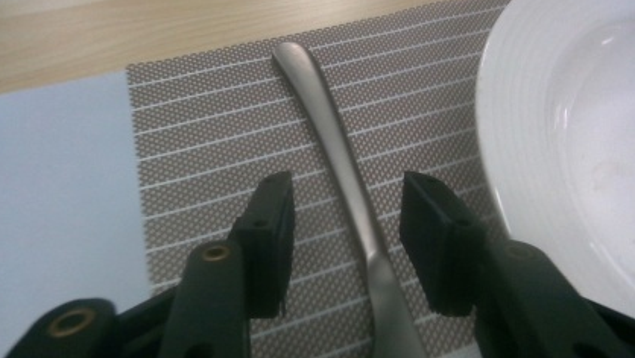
### What's the distance from my viewpoint to the spot at column 69, row 113 in cm? Format: JSON
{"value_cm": 13.7}

### Distance of the spot at column 151, row 102 from the lens in cm? Format: JSON
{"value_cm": 14.0}

### I need to know if the spot at column 386, row 129 is closer than 10 cm to the camera. Format: JSON
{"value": false}

### Checking: how far is the spot at column 336, row 58 from my camera right now in cm? Format: JSON
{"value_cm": 15.4}

